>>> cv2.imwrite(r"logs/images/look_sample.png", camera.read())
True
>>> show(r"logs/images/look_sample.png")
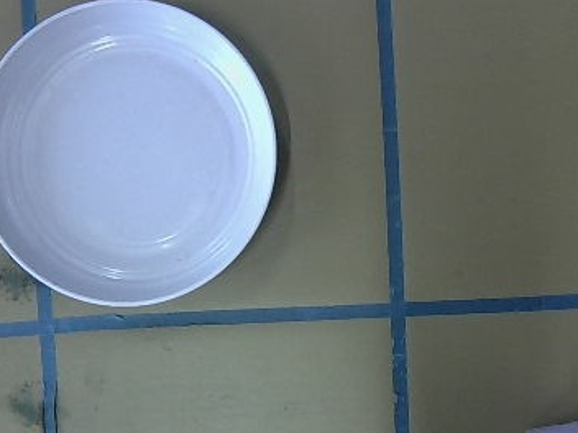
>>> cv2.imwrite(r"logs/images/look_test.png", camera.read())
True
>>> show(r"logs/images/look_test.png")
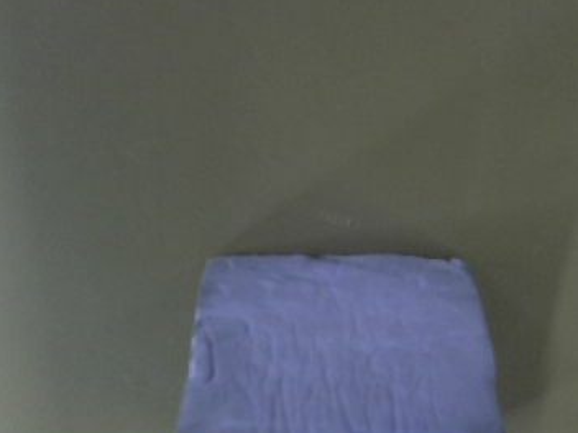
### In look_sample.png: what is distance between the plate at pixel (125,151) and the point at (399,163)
0.185 m

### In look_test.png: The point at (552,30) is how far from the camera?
0.145 m

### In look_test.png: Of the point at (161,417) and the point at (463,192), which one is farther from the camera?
The point at (161,417)

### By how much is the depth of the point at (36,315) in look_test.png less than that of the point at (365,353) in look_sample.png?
0.323 m

